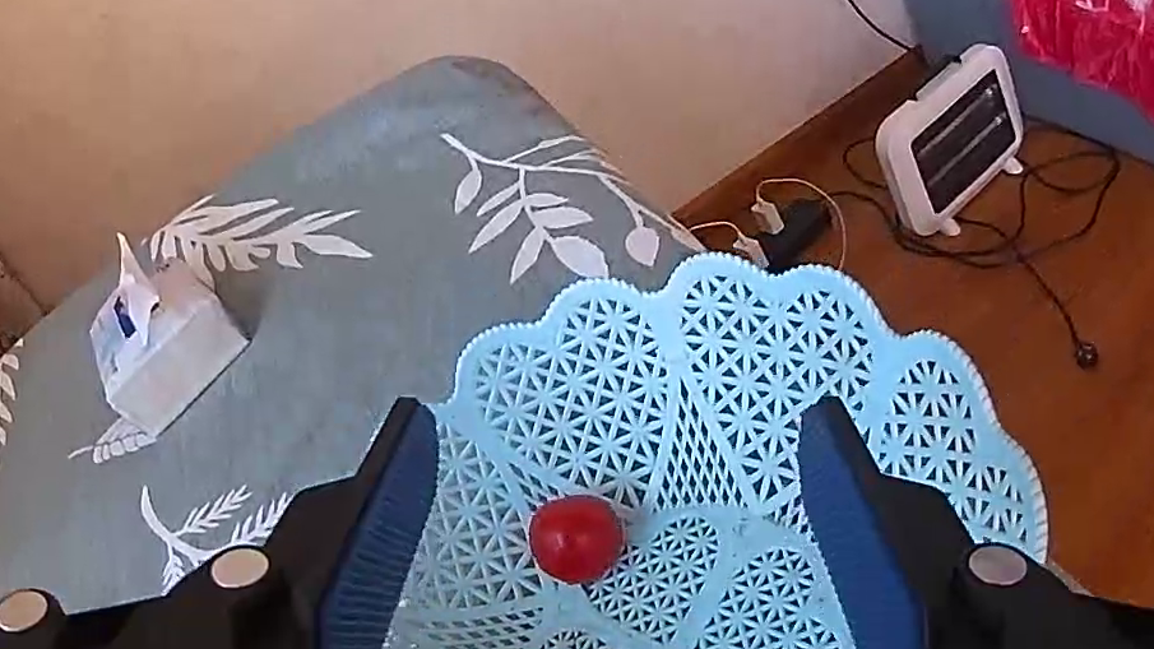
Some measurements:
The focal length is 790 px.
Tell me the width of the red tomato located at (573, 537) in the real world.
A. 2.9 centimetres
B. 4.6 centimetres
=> A
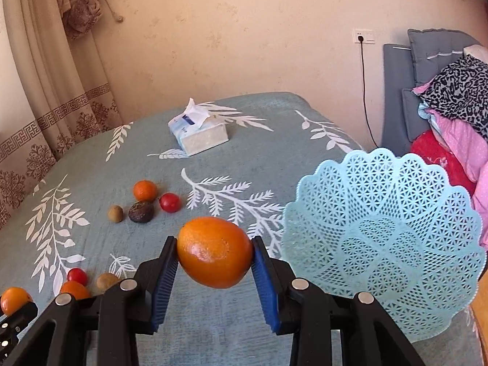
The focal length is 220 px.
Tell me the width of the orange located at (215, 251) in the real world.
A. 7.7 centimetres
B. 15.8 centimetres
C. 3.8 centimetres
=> C
